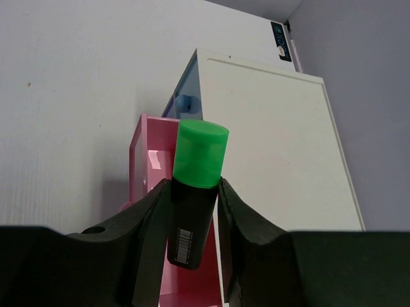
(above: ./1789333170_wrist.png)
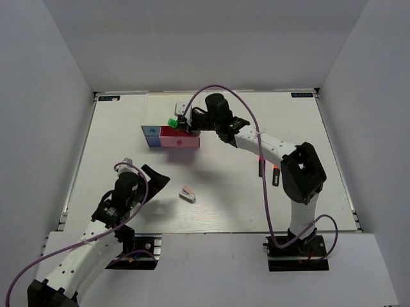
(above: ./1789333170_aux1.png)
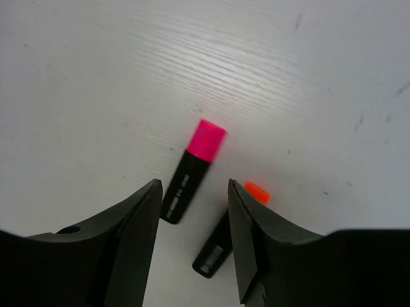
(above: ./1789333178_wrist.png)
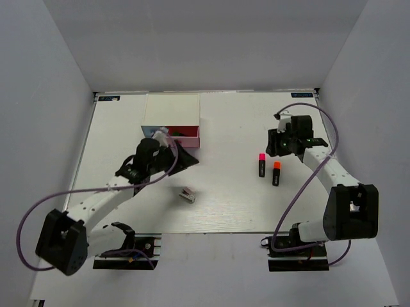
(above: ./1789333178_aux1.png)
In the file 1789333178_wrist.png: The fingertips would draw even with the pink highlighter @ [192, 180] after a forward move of 49 millimeters.
